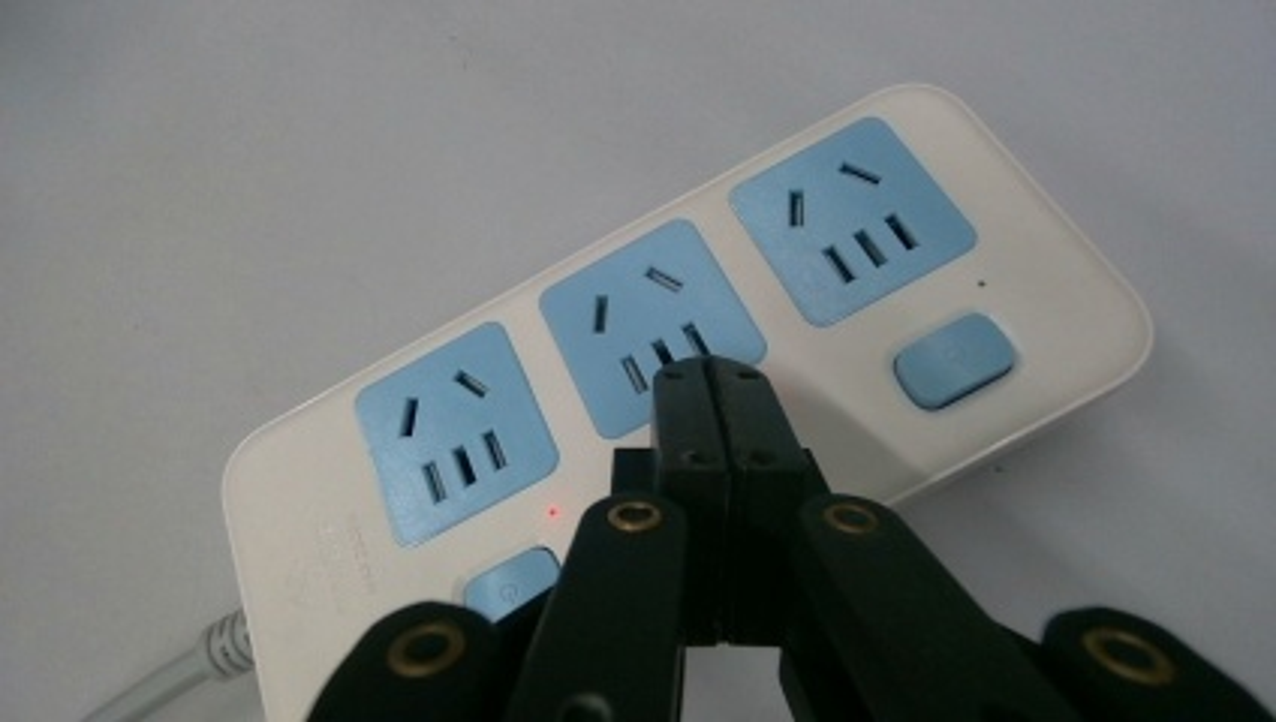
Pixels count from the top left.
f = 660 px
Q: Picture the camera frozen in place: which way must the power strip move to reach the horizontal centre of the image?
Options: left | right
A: left
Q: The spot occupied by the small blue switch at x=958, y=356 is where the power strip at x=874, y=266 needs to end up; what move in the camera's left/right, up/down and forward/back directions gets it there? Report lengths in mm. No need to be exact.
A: right: 11 mm, down: 16 mm and back: 8 mm
